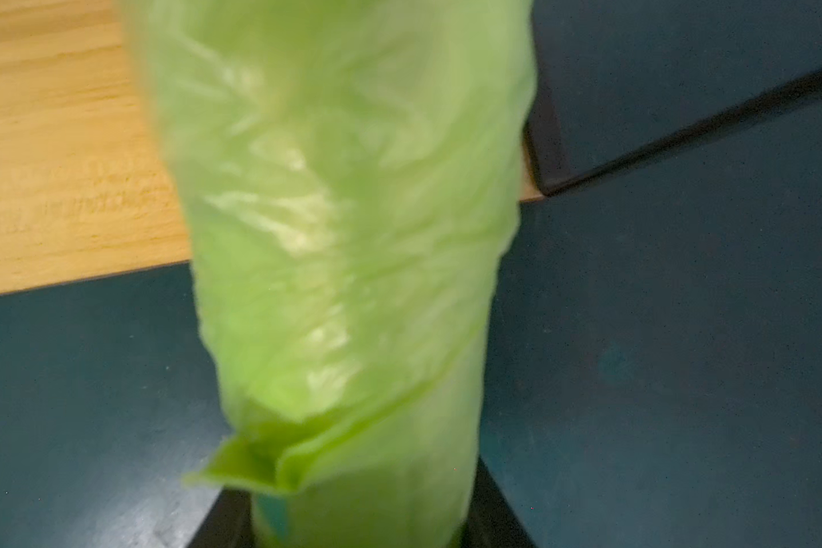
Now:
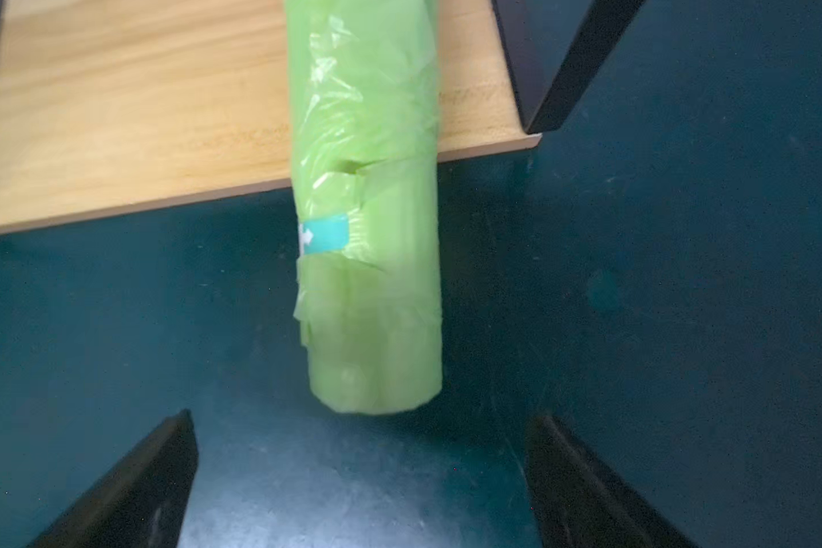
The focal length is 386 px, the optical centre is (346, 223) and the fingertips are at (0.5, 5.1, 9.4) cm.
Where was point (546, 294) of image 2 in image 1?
[556, 367]
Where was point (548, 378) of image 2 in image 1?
[560, 462]
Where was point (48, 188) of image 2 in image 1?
out of view
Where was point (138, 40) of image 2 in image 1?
[0, 35]
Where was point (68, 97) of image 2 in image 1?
out of view
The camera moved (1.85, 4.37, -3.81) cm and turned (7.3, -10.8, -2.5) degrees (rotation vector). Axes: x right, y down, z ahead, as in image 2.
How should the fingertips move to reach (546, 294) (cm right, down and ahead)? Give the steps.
Same point in image 1: (556, 367)
Lens distortion: small
Without the rotation = (556, 367) rotated by (-7.3, 10.8, 2.5) degrees = (672, 465)
Shift in y = 465 - 294 = 171 px
Pixels from centre = 465 - 223 = 242 px
Depth = (focal length * move down - pixels from centre * move ahead) / shift = (386 * 4.37 - 242 * (-3.81)) / 171 = (1686.82 - (-922.02)) / 171 = 2608.84 / 171 = 15.3 cm
Right of the camera ≈ 7.9 cm
Down from the camera ≈ 2.6 cm
Offset = (right, down, depth) - fingertips = (7.9, 2.6, 15.3) - (0.5, 5.1, 9.4) = (7.4, -2.5, 5.9) cm
Would the fingertips close on that exact spot? no
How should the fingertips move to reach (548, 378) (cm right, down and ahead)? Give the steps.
Same point in image 1: (560, 462)
Lens distortion: small
Without the rotation = (560, 462) rotated by (-7.3, 10.8, 2.5) degrees = (684, 593)
Shift in y = 593 - 378 = 215 px
Pixels from centre = 593 - 223 = 370 px
Depth = (focal length * move down - pixels from centre * move ahead) / shift = (386 * 4.37 - 370 * (-3.81)) / 215 = (1686.82 - (-1409.7)) / 215 = 3096.52 / 215 = 14.4 cm
Right of the camera ≈ 7.5 cm
Down from the camera ≈ 5.4 cm
Offset = (right, down, depth) - fingertips = (7.5, 5.4, 14.4) - (0.5, 5.1, 9.4) = (7.0, 0.3, 5.0) cm
Would the fingertips close on that exact spot? no
